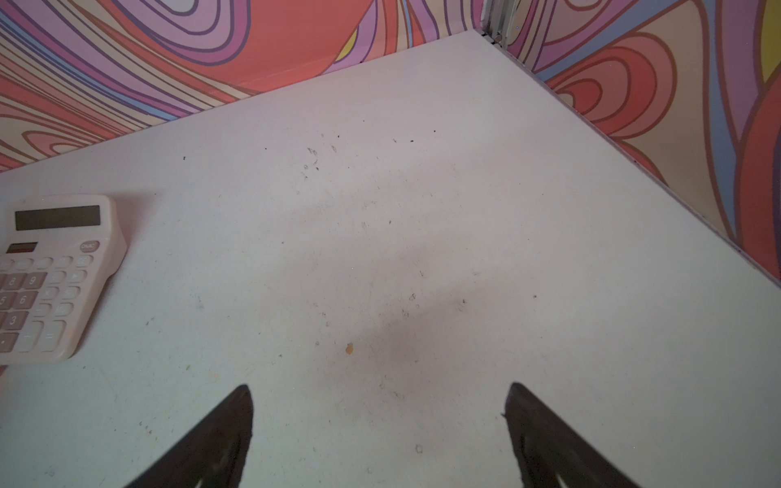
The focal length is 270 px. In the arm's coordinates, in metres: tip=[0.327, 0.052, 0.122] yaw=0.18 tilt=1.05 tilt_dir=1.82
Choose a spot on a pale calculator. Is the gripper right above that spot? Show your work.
Pale calculator: at (63, 248)
Spot straight below the gripper: (393, 416)
Error right in the image: about -0.309 m
Error up in the image: about 0.133 m
Image right, in the arm's axes = (cos(yaw), sin(yaw)) = (cos(0.18), sin(0.18)) = (0.984, 0.179)
Image up, in the arm's axes = (-sin(yaw), cos(yaw)) = (-0.179, 0.984)
Move = error right * image right + error up * image up = -0.309 * (0.984, 0.179) + 0.133 * (-0.179, 0.984) = (-0.328, 0.076) m
New position = tip + move = (0.327, 0.052) + (-0.328, 0.076) = (-0.001, 0.128) m
Length of the move = sqrt((-0.328)^2 + 0.076^2) = 0.337 m
Lined up (within 0.02 m)? 0.337 >= 0.02, so no
